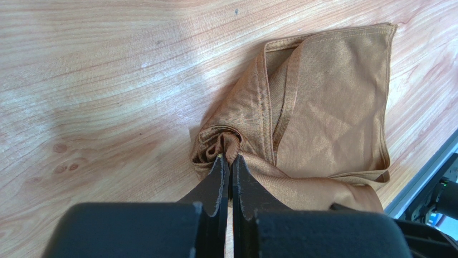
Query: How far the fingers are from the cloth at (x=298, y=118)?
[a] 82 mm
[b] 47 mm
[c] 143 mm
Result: [a] 82 mm
